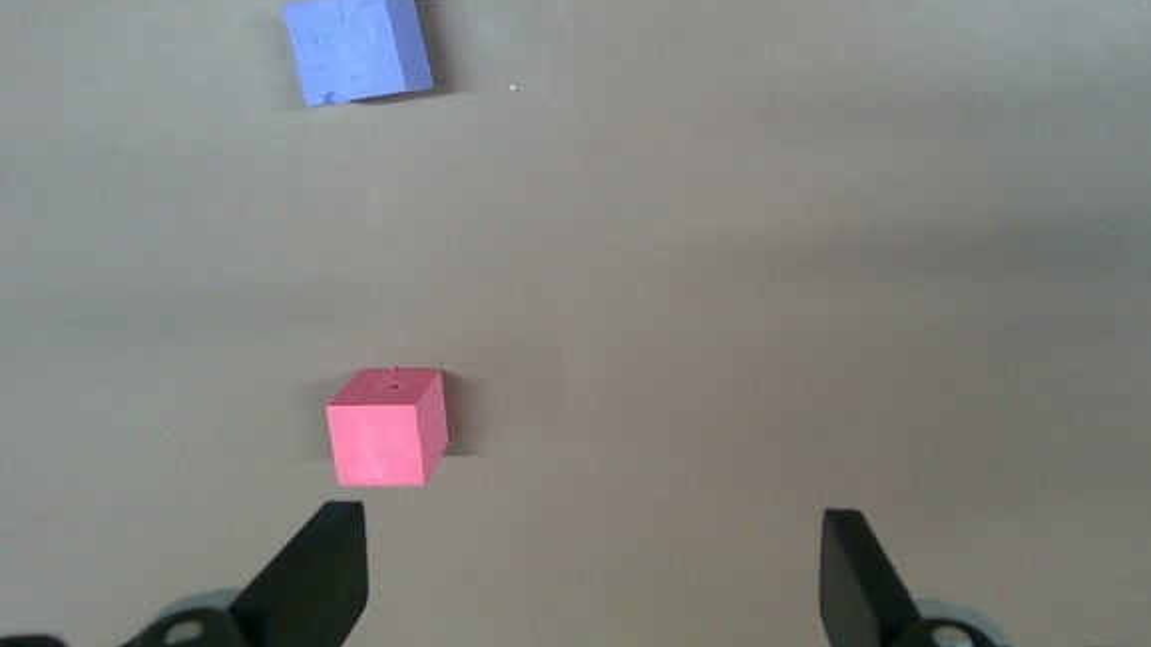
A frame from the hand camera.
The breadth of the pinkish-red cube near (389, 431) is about 8.2 cm.
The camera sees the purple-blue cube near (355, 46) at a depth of 44.6 cm.
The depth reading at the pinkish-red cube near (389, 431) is 50.8 cm.
